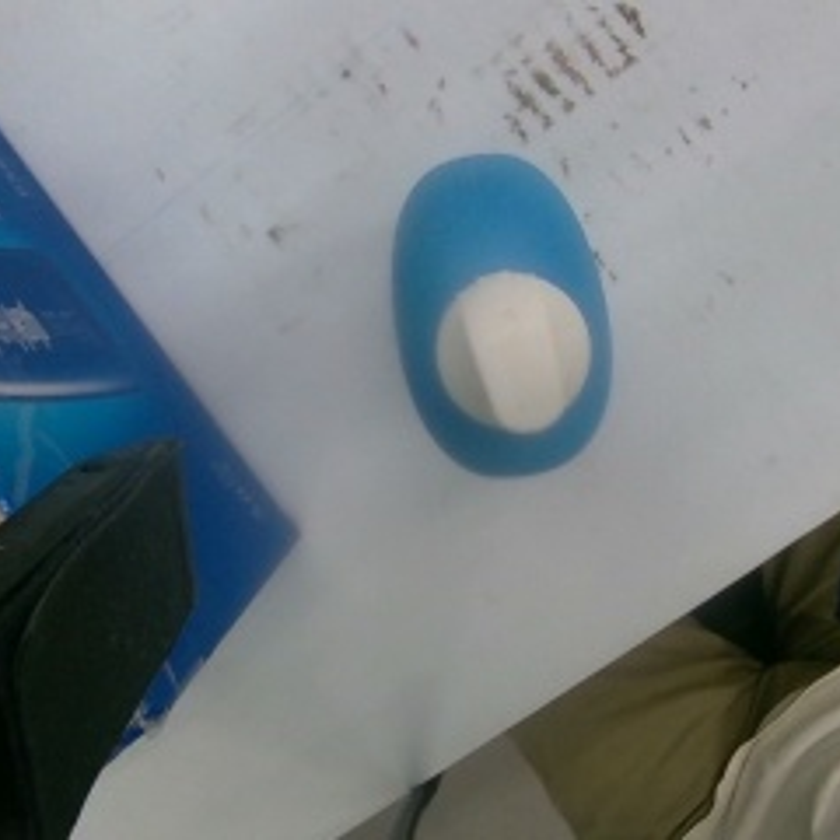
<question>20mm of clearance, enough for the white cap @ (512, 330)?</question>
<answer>No.</answer>
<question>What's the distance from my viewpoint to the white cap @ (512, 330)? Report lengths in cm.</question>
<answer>15.4cm.</answer>
